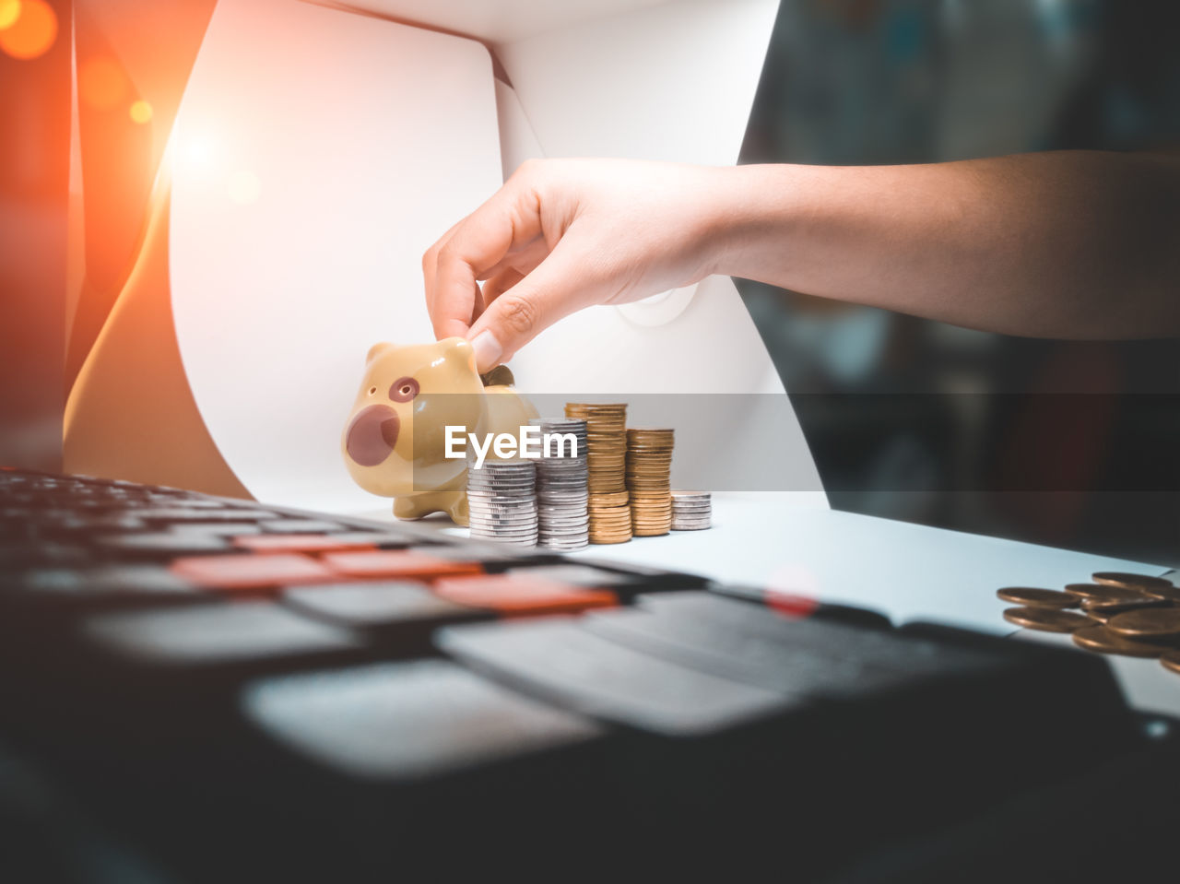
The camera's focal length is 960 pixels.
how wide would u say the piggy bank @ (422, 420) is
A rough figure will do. About 2 inches across.
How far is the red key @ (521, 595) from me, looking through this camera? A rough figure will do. Around 3 inches.
